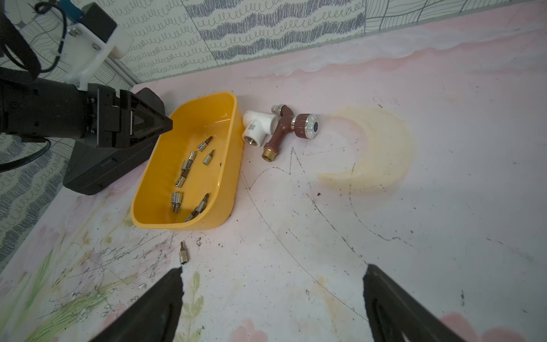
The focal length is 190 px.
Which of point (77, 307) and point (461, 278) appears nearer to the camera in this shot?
point (461, 278)

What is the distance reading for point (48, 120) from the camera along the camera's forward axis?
0.638 ft

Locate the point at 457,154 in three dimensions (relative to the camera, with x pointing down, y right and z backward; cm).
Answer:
(-1.5, 23.6, -24.1)

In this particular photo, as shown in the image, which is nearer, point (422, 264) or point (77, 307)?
point (422, 264)

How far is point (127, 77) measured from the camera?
0.710 meters

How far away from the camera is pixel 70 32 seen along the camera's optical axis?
0.234m

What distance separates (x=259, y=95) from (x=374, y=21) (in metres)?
0.288

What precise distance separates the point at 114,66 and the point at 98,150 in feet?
1.372

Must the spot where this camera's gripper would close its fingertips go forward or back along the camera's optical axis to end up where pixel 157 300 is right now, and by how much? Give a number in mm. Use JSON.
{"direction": "back", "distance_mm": 21}

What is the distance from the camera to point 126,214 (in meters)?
0.396

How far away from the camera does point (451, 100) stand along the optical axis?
0.276 m

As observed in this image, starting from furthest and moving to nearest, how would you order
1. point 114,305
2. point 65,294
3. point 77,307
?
point 65,294
point 77,307
point 114,305

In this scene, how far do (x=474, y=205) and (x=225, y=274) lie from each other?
1.024ft

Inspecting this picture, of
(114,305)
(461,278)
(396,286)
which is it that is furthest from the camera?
(114,305)

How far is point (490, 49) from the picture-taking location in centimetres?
29.3

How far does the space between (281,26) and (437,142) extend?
0.407 metres

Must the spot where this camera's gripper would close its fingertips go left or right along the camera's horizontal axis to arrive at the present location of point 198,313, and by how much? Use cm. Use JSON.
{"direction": "left", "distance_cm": 9.8}

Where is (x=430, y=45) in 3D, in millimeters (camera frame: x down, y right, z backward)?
(-198, 281, -335)

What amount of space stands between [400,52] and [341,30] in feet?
0.502

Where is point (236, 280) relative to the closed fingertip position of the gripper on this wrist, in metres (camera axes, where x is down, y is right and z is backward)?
(0.093, -0.048, -0.165)

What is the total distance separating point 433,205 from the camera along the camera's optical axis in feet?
0.736

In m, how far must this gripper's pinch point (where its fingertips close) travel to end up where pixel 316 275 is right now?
0.163

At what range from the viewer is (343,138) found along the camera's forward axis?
30.8cm

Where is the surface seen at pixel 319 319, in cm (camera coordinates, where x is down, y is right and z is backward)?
(15.6, 5.4, -21.1)

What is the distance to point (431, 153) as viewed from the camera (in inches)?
9.90

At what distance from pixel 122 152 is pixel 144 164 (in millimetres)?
53

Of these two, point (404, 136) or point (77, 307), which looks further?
point (77, 307)
